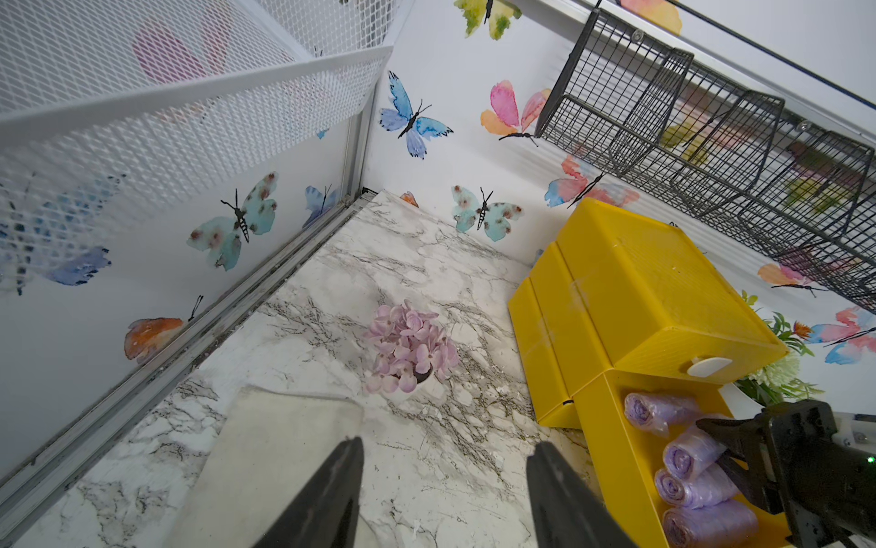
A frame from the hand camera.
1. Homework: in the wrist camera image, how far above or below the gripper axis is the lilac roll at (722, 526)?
Down: 24.6 centimeters
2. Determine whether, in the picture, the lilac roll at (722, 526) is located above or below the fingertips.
Below
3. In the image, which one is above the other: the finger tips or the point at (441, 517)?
The finger tips
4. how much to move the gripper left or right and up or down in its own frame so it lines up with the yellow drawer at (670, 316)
Right: 21.0 centimeters / down: 6.8 centimeters
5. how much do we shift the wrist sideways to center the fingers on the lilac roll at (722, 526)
Right: 27.2 centimeters
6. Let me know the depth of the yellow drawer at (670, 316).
28.2 centimeters
